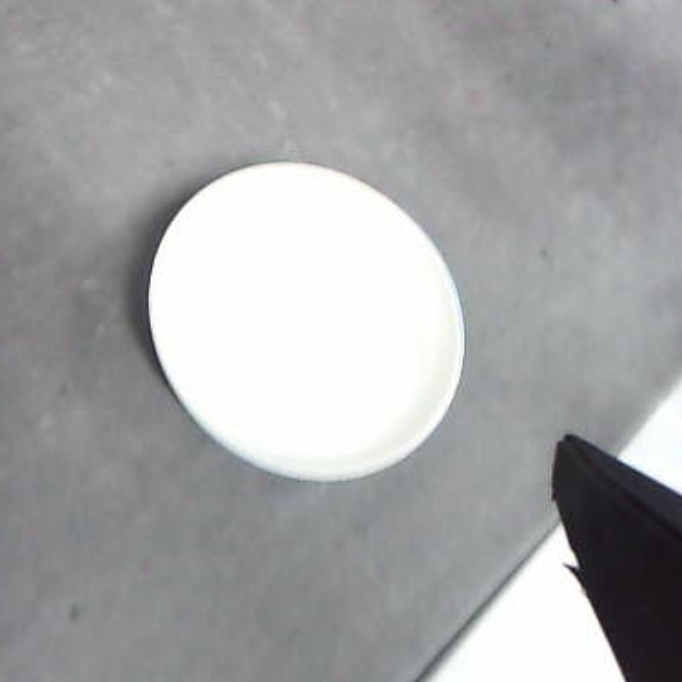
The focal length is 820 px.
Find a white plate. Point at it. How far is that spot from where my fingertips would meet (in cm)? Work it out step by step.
Where the fingertips would meet: at (259, 463), depth ≈ 12.3 cm
White plate: at (309, 332), depth ≈ 52.4 cm
Ahead = object depth − fingertip depth = 52.4 − 12.3 = 40.1 cm
Right of the fingertips ≈ 3.5 cm
Down from the fingertips ≈ 1.3 cm
Total distance = √(ahead² + right² + down²) = √(40.1² + 3.5² + 1.3²) = 40.3 cm
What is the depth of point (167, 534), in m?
0.469
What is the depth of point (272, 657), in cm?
45.9
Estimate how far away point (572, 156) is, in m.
0.631
